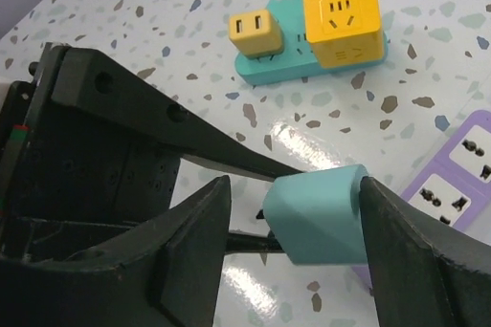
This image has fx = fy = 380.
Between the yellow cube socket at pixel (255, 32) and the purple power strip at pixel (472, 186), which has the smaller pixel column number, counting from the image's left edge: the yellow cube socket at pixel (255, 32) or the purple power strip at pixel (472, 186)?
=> the yellow cube socket
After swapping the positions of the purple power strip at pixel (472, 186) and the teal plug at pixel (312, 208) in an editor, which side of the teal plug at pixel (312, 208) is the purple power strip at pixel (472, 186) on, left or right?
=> left
